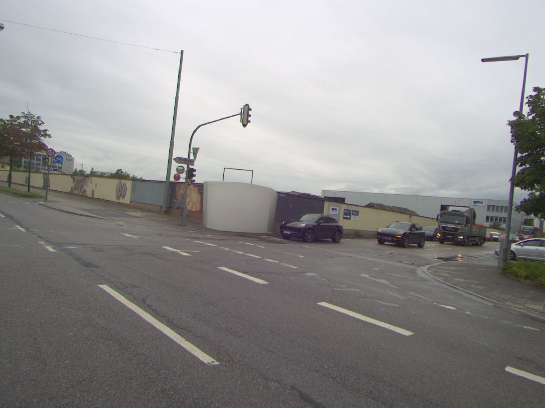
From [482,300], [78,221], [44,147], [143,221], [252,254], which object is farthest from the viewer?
[44,147]

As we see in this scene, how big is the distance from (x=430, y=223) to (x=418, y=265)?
32.2 metres

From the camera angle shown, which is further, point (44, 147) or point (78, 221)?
point (44, 147)

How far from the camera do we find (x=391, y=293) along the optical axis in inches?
309

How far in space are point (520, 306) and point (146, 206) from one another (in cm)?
2443

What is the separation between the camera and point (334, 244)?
19.5 metres

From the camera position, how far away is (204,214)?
21.3 metres

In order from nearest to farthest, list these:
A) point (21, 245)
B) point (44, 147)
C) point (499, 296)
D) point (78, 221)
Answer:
point (21, 245) → point (499, 296) → point (78, 221) → point (44, 147)

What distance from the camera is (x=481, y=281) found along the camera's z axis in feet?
36.1

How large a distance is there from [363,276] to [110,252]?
22.0ft

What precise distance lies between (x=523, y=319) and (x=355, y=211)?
22.0 meters

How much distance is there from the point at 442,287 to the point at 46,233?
11702 millimetres

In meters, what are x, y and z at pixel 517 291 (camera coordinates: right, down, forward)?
(7.02, 2.43, 9.70)

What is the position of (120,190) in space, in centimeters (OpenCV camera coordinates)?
(-1356, -116, 2987)

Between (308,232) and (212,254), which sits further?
(308,232)

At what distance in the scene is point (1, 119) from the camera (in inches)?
1306

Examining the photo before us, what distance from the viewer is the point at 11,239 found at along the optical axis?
8.16 meters

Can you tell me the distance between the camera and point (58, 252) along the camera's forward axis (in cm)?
736

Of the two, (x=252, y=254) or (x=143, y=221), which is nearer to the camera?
(x=252, y=254)

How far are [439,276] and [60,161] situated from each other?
87.4ft

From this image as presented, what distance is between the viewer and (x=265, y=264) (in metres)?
9.53

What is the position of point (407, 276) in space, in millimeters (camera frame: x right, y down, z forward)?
(4201, 2195, 10468)

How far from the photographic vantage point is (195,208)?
22.1 m
